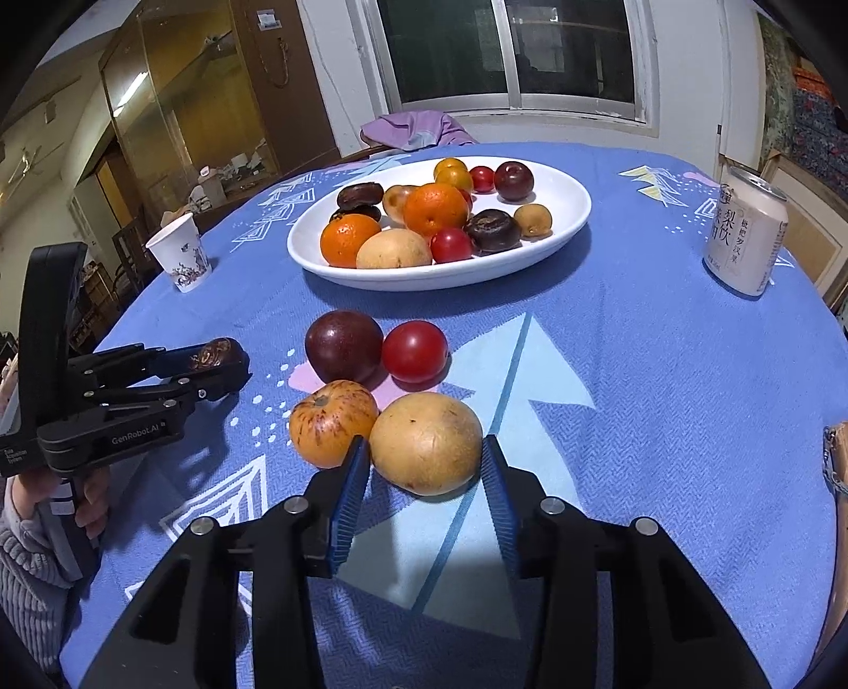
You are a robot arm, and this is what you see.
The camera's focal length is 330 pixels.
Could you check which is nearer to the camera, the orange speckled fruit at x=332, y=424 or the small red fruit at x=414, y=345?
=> The orange speckled fruit
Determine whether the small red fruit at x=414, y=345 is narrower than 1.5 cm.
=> No
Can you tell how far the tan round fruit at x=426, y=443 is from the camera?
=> 11.0 cm
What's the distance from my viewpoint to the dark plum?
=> 14.8 cm
